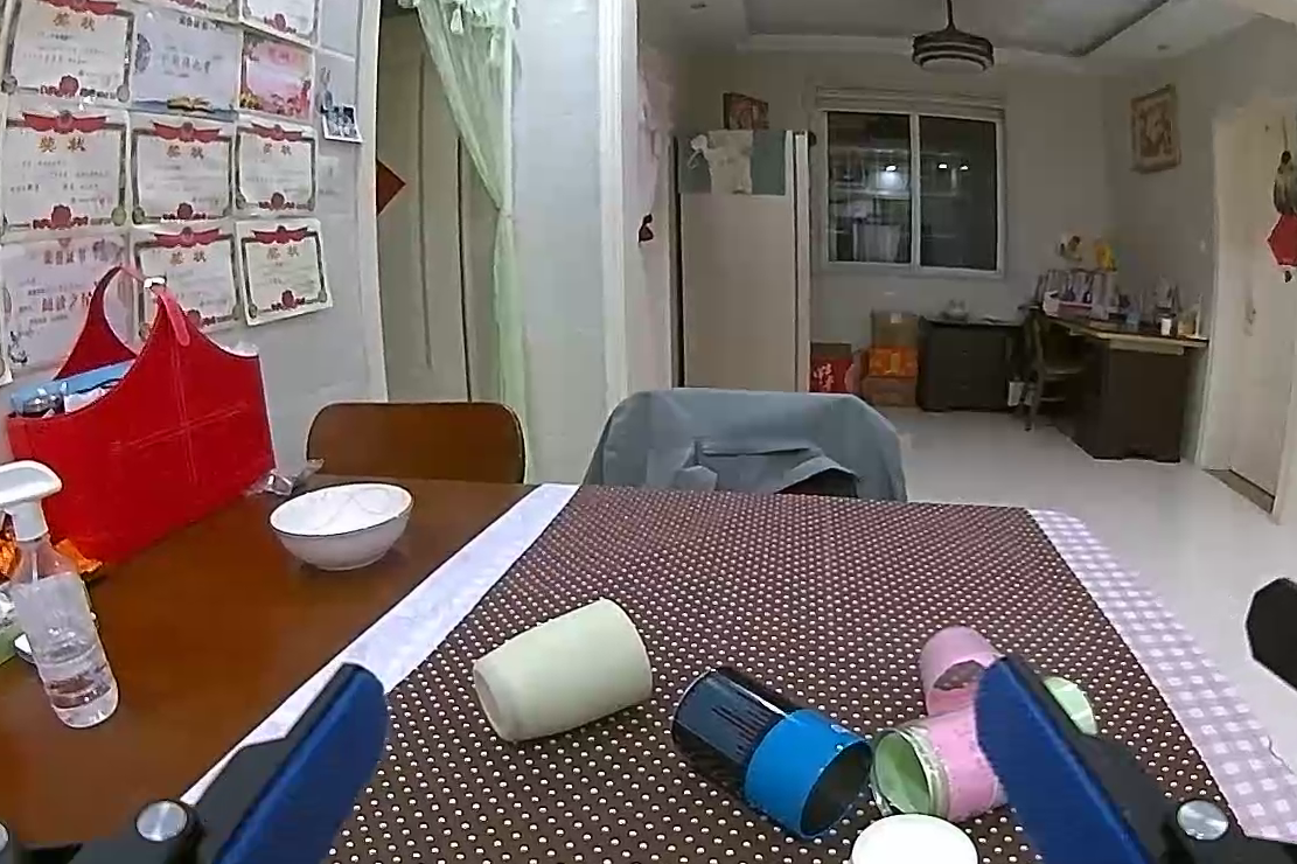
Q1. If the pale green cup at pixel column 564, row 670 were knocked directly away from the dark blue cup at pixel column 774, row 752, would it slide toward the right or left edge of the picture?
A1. left

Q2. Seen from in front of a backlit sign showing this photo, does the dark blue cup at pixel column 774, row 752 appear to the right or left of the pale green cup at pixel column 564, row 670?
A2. right

